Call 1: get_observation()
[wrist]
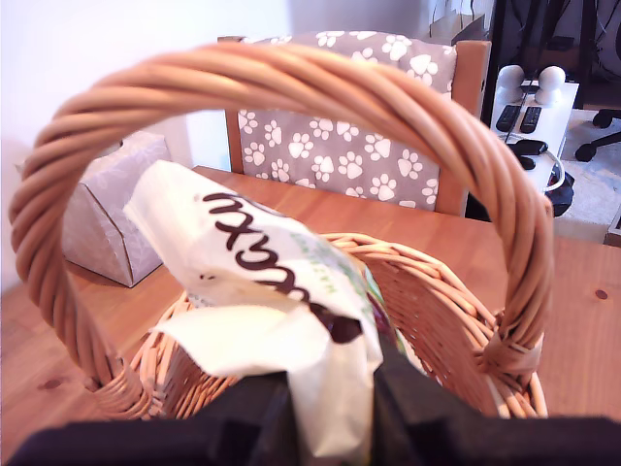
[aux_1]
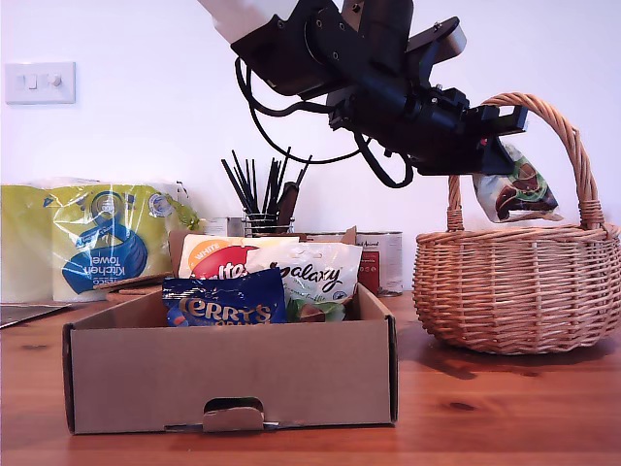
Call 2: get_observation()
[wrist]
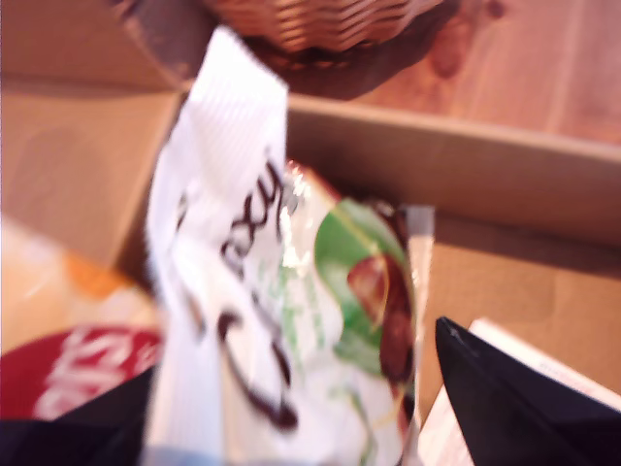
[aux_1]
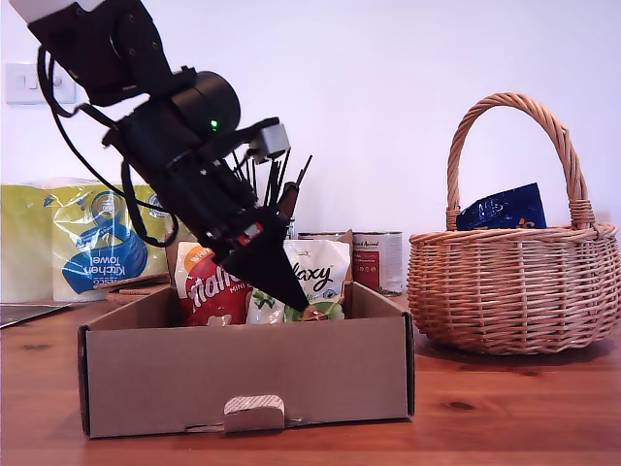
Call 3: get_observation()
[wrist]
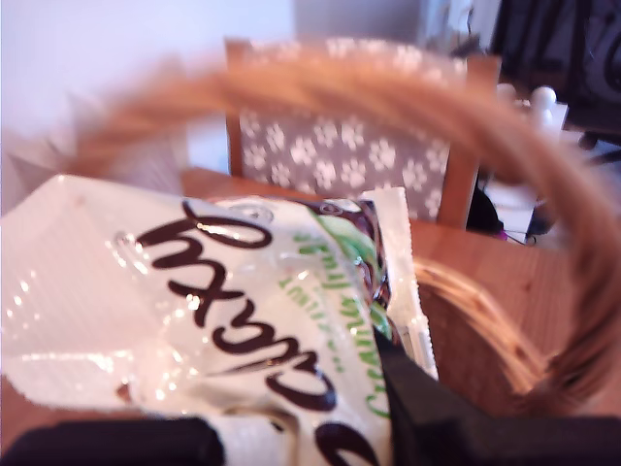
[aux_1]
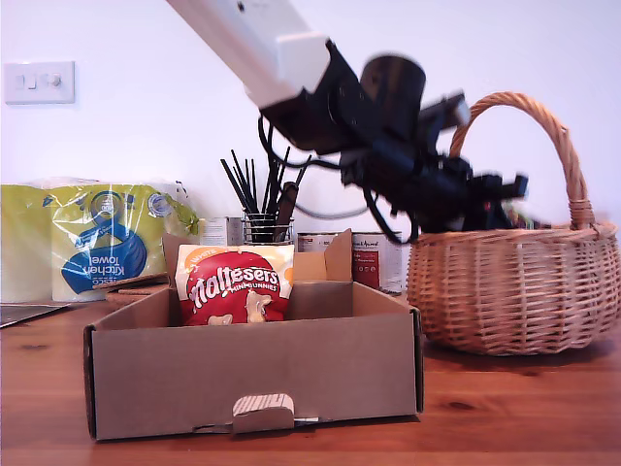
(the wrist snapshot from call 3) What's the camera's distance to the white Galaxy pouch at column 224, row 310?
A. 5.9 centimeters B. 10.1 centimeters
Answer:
B
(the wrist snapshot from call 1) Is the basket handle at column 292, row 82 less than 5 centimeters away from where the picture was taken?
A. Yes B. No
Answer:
B
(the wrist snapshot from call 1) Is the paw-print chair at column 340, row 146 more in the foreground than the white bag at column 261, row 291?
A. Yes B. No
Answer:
B
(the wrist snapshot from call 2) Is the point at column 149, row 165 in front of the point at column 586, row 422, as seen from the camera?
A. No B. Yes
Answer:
A
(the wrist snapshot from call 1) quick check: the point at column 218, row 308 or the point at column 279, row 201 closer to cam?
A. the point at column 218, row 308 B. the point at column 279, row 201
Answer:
A
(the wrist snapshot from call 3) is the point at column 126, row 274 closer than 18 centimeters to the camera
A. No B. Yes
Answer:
B
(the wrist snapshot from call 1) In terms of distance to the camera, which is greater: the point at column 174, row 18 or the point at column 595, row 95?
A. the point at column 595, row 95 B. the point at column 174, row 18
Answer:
A
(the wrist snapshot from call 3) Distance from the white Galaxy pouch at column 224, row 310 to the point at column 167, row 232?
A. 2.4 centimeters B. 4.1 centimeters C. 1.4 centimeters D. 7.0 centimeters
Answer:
A
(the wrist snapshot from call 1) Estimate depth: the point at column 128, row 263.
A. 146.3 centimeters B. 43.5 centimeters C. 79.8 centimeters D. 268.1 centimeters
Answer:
B
